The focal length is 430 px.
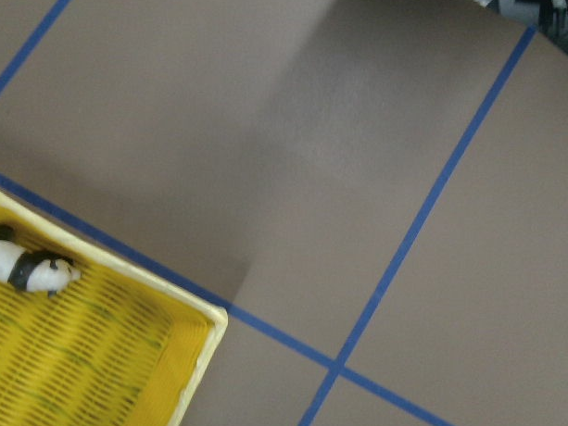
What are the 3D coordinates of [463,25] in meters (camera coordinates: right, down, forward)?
(0.185, -0.193, 0.436)

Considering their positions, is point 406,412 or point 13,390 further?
point 406,412

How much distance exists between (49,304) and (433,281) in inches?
13.71

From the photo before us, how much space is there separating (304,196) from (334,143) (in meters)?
0.060

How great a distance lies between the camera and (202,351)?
0.317 m

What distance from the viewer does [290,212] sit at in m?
0.405

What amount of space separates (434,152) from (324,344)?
215mm

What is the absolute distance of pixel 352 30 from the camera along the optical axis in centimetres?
42.4

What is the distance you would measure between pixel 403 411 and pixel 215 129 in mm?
321

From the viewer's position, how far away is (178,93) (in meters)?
0.402

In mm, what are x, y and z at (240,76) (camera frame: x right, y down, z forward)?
(-42, -131, 409)

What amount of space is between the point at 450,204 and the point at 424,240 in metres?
0.045

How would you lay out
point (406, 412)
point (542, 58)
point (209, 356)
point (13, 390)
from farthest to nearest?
1. point (542, 58)
2. point (406, 412)
3. point (13, 390)
4. point (209, 356)

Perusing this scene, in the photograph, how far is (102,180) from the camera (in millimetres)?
389

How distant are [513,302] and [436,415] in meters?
0.133

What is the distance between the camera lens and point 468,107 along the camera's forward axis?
1.412ft

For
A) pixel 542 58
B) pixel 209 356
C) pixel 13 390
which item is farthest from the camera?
pixel 542 58

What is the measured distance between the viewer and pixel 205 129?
402 millimetres

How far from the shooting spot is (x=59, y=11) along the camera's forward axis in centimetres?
39.6

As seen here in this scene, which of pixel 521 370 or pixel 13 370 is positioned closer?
pixel 13 370

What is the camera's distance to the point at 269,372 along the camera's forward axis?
0.393 metres

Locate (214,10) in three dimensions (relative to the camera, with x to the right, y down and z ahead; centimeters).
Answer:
(-6.7, -19.6, 41.1)

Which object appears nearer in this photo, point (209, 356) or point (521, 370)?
point (209, 356)
